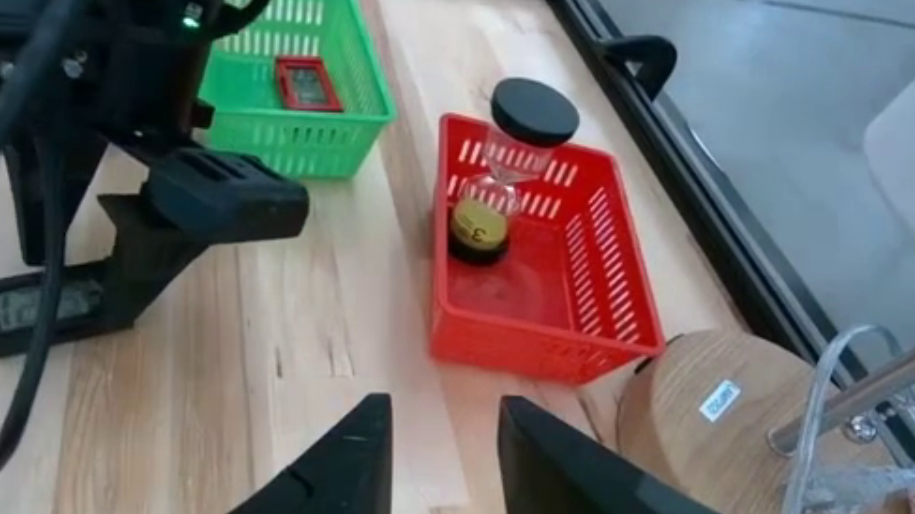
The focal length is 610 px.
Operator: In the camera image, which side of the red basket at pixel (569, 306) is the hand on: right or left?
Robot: Left
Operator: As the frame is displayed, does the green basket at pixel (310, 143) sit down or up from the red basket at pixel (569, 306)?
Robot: Up
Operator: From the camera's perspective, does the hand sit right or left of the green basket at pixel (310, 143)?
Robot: Right
